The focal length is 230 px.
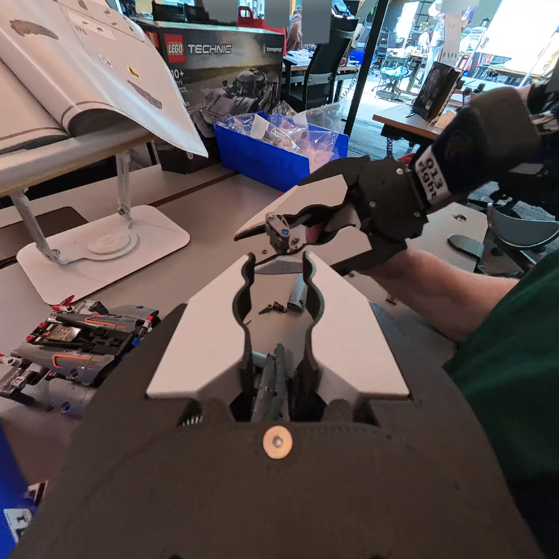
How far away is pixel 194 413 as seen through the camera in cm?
6.3

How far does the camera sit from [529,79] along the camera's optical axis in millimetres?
3702

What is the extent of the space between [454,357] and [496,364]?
0.059 meters

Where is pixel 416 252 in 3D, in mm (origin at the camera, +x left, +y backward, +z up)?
(-168, -287, 33)

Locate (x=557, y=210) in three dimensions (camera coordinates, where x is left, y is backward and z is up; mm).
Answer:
(-1822, -1536, 449)

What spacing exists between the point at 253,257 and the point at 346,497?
10.5 centimetres

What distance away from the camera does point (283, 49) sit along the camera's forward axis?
0.645m

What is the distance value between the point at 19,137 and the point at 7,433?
28.5cm

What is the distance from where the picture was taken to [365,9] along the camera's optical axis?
2471 millimetres

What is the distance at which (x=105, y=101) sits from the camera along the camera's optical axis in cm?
25.4

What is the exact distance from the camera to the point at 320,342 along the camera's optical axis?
7.6 centimetres

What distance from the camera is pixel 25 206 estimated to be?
26.8 cm

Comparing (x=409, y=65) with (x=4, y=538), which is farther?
(x=409, y=65)

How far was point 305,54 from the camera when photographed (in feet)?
8.259

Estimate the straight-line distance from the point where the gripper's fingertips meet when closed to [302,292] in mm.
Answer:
221

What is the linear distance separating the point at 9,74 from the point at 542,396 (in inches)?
20.72

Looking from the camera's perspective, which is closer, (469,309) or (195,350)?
(195,350)

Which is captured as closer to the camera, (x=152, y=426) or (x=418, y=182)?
(x=152, y=426)

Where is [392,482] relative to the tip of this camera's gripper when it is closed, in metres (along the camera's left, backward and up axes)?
(-0.021, 0.108, -0.053)

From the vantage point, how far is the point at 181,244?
1.385ft

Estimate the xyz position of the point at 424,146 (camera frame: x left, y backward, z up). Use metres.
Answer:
(-0.913, -1.478, 0.841)

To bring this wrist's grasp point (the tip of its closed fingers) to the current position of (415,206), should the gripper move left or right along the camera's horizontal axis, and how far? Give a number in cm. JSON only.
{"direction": "right", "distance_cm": 11.7}

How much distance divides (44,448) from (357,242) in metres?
0.344

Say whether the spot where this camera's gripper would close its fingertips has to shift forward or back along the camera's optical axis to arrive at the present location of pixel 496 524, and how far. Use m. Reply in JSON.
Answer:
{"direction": "back", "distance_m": 0.110}

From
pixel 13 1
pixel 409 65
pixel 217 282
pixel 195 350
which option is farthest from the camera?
pixel 409 65

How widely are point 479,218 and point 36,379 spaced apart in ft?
2.848

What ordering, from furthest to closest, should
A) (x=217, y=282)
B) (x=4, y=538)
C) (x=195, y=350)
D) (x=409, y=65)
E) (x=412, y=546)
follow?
1. (x=409, y=65)
2. (x=4, y=538)
3. (x=217, y=282)
4. (x=195, y=350)
5. (x=412, y=546)
